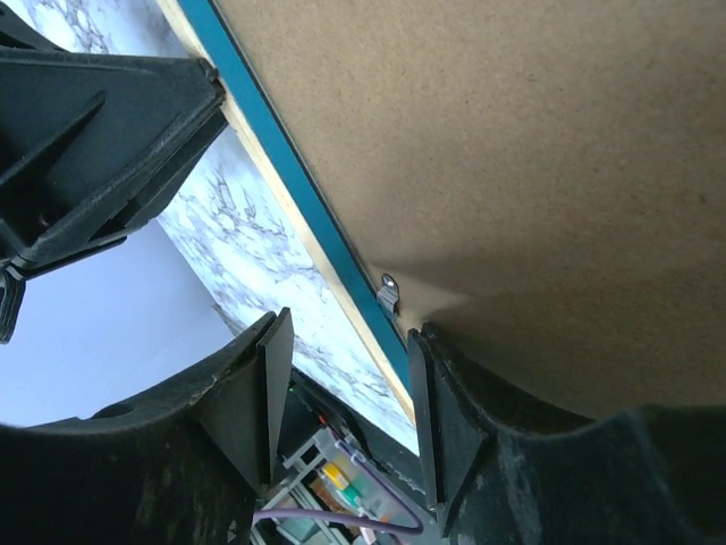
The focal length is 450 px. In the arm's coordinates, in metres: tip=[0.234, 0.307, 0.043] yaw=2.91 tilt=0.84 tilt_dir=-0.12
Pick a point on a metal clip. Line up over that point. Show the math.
Metal clip: at (388, 292)
Going straight down, the gripper lands at: (385, 304)
Gap right in the picture ≈ 0.000 m
Gap up in the picture ≈ 0.007 m
Picture right, in the arm's axes = (cos(yaw), sin(yaw)) = (cos(2.91), sin(2.91)) = (-0.973, 0.230)
Picture up, in the arm's axes = (-sin(yaw), cos(yaw)) = (-0.230, -0.973)
Move = gap right × picture right + gap up × picture up = 0.000 × (-0.973, 0.230) + 0.007 × (-0.230, -0.973) = (-0.002, -0.007) m
New position = tip + move = (0.234, 0.307) + (-0.002, -0.007) = (0.232, 0.300) m
Distance to move = √((-0.002)² + (-0.007)²) = 0.007 m
Lined up already (within 0.02 m)? 0.007 < 0.02, so yes
